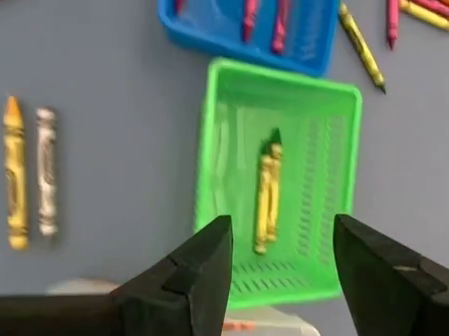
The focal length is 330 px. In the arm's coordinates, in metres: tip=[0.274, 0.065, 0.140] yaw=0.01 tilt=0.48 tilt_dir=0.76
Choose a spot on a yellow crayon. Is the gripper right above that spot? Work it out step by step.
Yellow crayon: pixel (14, 126)
Spot straight below the gripper: (197, 195)
Offset right in the picture ≈ -0.112 m
Offset up in the picture ≈ 0.045 m
Picture right, in the arm's axes = (cos(yaw), sin(yaw)) = (cos(0.01), sin(0.01)) = (1.000, 0.010)
Picture up, in the arm's axes = (-sin(yaw), cos(yaw)) = (-0.010, 1.000)
Move = offset right · picture right + offset up · picture up = -0.112 · (1.000, 0.010) + 0.045 · (-0.010, 1.000) = (-0.112, 0.044) m
Target = tip + move = (0.274, 0.065) + (-0.112, 0.044) = (0.162, 0.109) m
Length of the move = √((-0.112)² + 0.044²) = 0.120 m
Lined up (within 0.02 m)? 0.120 ≥ 0.02, so no
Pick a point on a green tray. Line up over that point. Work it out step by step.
Green tray: pixel (261, 99)
Spot straight below the gripper: (197, 195)
Offset right in the picture ≈ 0.046 m
Offset up in the picture ≈ 0.073 m
Picture right, in the arm's axes = (cos(yaw), sin(yaw)) = (cos(0.01), sin(0.01)) = (1.000, 0.010)
Picture up, in the arm's axes = (-sin(yaw), cos(yaw)) = (-0.010, 1.000)
Move = offset right · picture right + offset up · picture up = 0.046 · (1.000, 0.010) + 0.073 · (-0.010, 1.000) = (0.045, 0.073) m
Target = tip + move = (0.274, 0.065) + (0.045, 0.073) = (0.319, 0.138) m
Length of the move = √(0.045² + 0.073²) = 0.086 m
Lined up already (within 0.02 m)? 0.086 ≥ 0.02, so no
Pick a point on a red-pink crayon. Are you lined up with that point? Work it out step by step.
Red-pink crayon: pixel (391, 40)
Spot straight below the gripper: (197, 195)
Offset right in the picture ≈ 0.184 m
Offset up in the picture ≈ 0.142 m
Picture right, in the arm's axes = (cos(yaw), sin(yaw)) = (cos(0.01), sin(0.01)) = (1.000, 0.010)
Picture up, in the arm's axes = (-sin(yaw), cos(yaw)) = (-0.010, 1.000)
Move = offset right · picture right + offset up · picture up = 0.184 · (1.000, 0.010) + 0.142 · (-0.010, 1.000) = (0.183, 0.144) m
Target = tip + move = (0.274, 0.065) + (0.183, 0.144) = (0.457, 0.209) m
Length of the move = √(0.183² + 0.144²) = 0.233 m
Lined up (within 0.02 m)? 0.233 ≥ 0.02, so no
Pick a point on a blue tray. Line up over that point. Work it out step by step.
Blue tray: pixel (201, 35)
Spot straight below the gripper: (197, 195)
Offset right in the picture ≈ -0.009 m
Offset up in the picture ≈ 0.097 m
Picture right, in the arm's axes = (cos(yaw), sin(yaw)) = (cos(0.01), sin(0.01)) = (1.000, 0.010)
Picture up, in the arm's axes = (-sin(yaw), cos(yaw)) = (-0.010, 1.000)
Move = offset right · picture right + offset up · picture up = -0.009 · (1.000, 0.010) + 0.097 · (-0.010, 1.000) = (-0.010, 0.097) m
Target = tip + move = (0.274, 0.065) + (-0.010, 0.097) = (0.264, 0.162) m
Length of the move = √((-0.010)² + 0.097²) = 0.098 m
Lined up already (within 0.02 m)? 0.098 ≥ 0.02, so no
